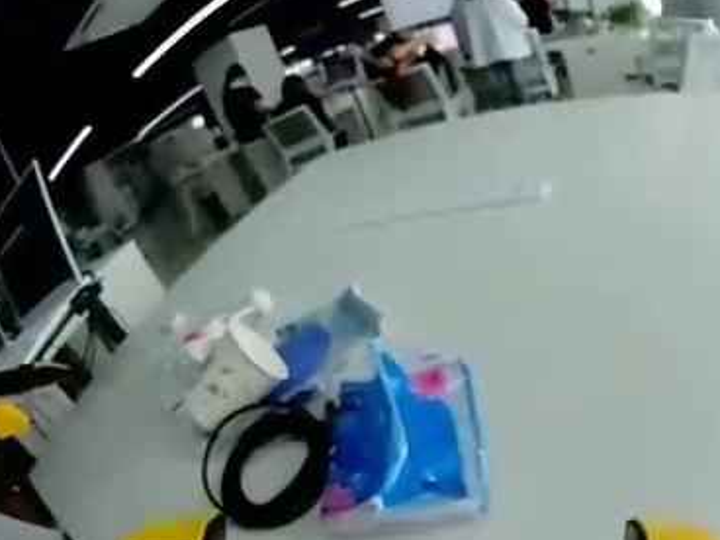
<question>Estimate, in the real 3D scene, the distance from the spot at pixel (x=411, y=292) to the spot at pixel (x=267, y=59).
A. 302.0cm B. 927.2cm C. 529.2cm D. 172.4cm</question>
<answer>C. 529.2cm</answer>
<question>Let me know the depth of the spot at pixel (x=411, y=292).
A. 80.7cm B. 155.1cm C. 42.0cm</question>
<answer>C. 42.0cm</answer>
<question>How far is the spot at pixel (x=337, y=321) from where the picture was taken?
A. 12.4cm B. 40.6cm C. 22.5cm</question>
<answer>B. 40.6cm</answer>
<question>Depth estimate for the spot at pixel (x=163, y=239), please.
A. 947.5cm B. 3654.8cm C. 482.4cm D. 1860.9cm</question>
<answer>C. 482.4cm</answer>
<question>How far is the spot at pixel (x=163, y=239) located from the spot at pixel (x=278, y=169)?
A. 729.9cm B. 220.5cm C. 1327.8cm D. 401.2cm</question>
<answer>B. 220.5cm</answer>
<question>depth check: the spot at pixel (x=460, y=300) vs the spot at pixel (x=267, y=59), which is farther
A. the spot at pixel (x=460, y=300) B. the spot at pixel (x=267, y=59)</question>
<answer>B. the spot at pixel (x=267, y=59)</answer>
